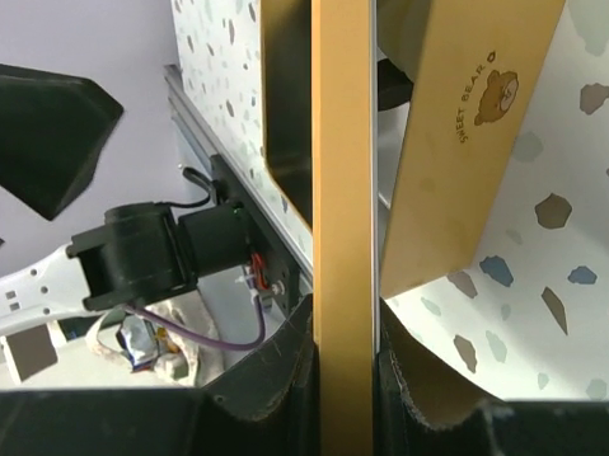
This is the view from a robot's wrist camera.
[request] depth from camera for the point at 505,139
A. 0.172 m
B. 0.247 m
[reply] A.
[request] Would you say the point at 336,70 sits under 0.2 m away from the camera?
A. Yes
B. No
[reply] A.
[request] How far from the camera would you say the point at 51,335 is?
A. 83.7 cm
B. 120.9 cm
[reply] B.
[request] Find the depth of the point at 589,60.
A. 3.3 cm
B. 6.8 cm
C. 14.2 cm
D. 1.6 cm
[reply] C.
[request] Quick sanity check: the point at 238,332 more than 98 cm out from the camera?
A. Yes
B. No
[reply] B.
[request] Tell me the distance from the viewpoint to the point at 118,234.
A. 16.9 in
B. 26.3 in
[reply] A.
